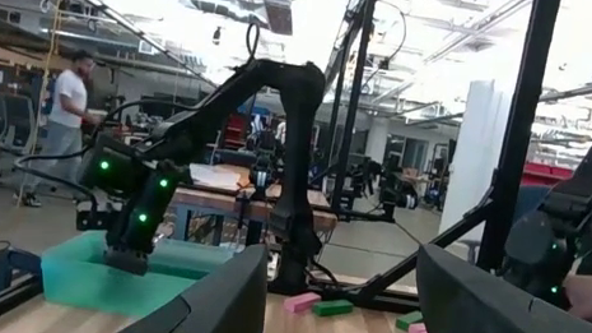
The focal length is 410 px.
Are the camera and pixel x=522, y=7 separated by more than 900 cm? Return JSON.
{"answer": false}
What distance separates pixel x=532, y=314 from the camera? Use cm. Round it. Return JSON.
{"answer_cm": 7}
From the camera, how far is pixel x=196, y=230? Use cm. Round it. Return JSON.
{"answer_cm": 205}
